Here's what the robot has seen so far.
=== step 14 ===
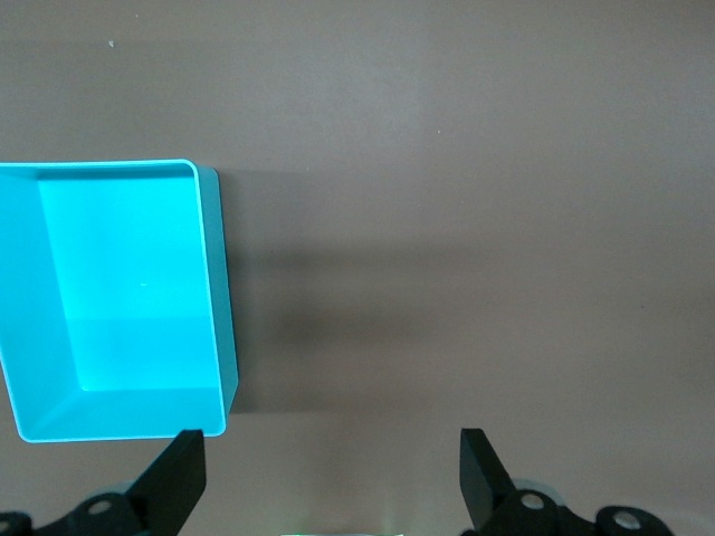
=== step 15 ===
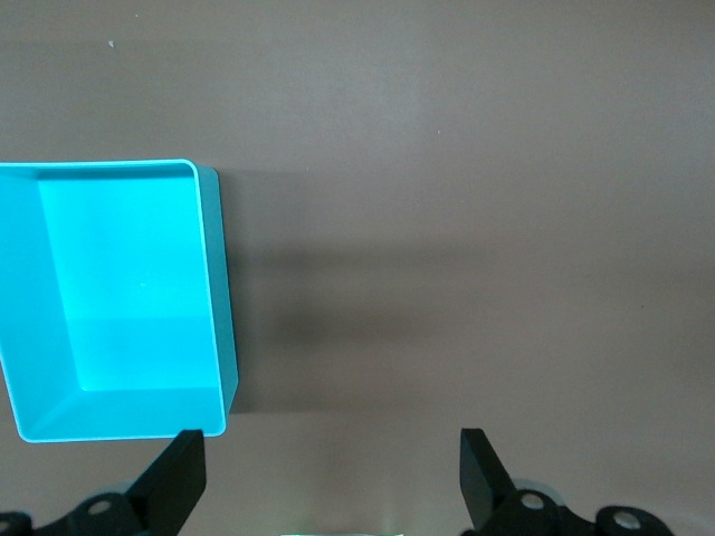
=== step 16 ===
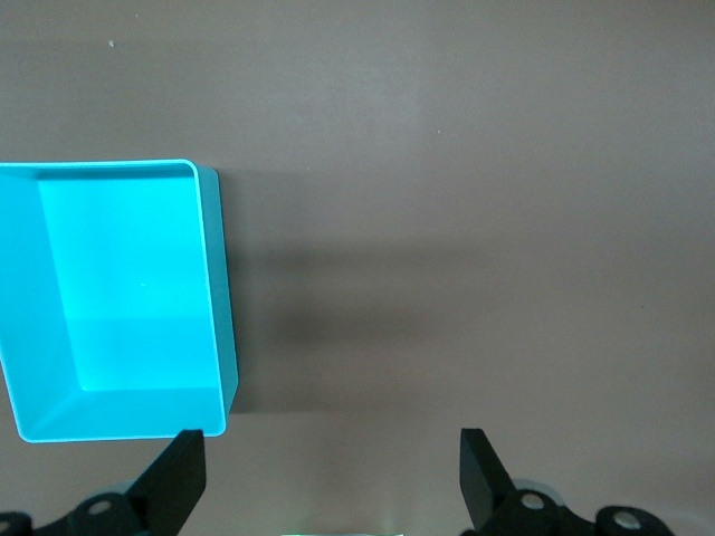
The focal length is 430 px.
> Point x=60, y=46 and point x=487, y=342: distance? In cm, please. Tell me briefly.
approx 63.6 cm
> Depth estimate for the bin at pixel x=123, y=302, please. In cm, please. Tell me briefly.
The depth is 56.6 cm.
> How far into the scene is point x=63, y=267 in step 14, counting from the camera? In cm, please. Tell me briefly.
The camera is 55.0 cm from point x=63, y=267 in step 14.
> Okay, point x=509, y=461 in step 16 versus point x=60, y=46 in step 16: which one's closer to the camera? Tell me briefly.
Going with point x=60, y=46 in step 16.
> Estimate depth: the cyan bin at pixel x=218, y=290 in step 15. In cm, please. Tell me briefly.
50.3 cm.
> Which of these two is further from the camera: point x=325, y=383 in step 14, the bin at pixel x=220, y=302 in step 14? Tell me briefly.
Farther: point x=325, y=383 in step 14
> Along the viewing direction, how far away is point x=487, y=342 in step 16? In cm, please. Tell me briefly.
Roughly 59.9 cm.
